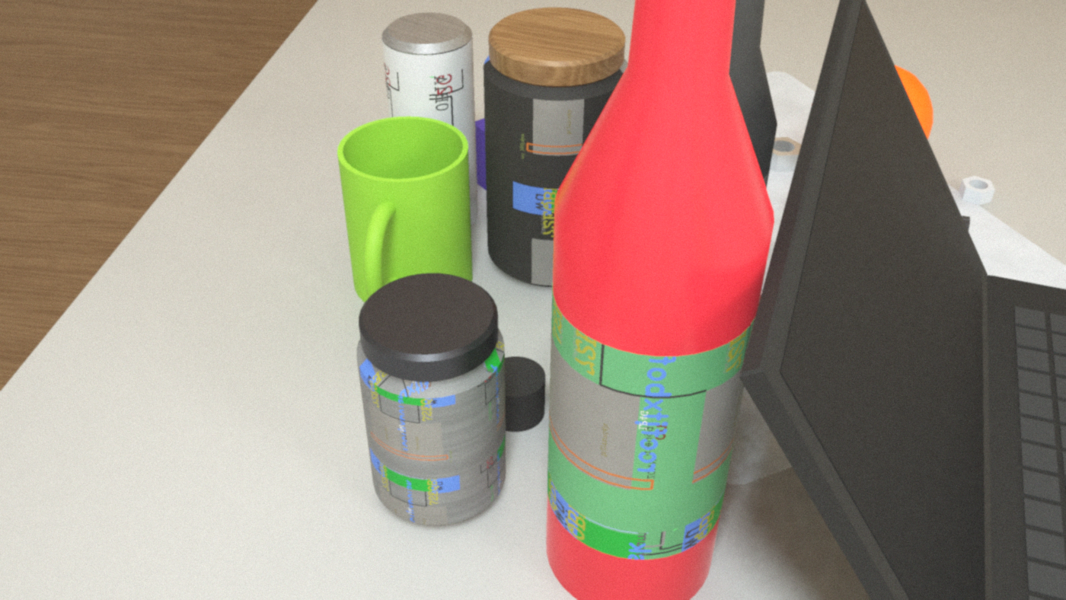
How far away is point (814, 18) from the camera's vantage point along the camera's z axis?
37.34 inches

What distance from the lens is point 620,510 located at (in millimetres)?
402

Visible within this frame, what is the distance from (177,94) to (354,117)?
1.885 m

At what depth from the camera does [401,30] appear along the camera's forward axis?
23.49 inches

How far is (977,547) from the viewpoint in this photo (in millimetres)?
438

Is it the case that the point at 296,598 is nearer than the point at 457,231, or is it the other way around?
the point at 296,598

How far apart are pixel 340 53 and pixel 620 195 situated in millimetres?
614

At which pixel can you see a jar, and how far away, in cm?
(433,397), 42.5 cm

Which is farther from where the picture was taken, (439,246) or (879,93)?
(439,246)

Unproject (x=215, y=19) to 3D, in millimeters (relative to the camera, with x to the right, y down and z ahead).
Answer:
(-882, -778, 2849)

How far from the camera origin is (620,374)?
0.359 meters

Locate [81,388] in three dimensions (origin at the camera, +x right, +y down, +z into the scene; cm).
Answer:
(-24.3, 4.8, 55.2)

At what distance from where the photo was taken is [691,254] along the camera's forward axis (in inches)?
12.86

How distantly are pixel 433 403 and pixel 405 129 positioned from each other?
0.761 feet

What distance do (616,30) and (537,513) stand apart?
26.4 cm

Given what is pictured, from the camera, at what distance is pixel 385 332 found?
42.6 cm

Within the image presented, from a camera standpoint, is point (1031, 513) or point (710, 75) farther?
point (1031, 513)

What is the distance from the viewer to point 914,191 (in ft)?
1.706
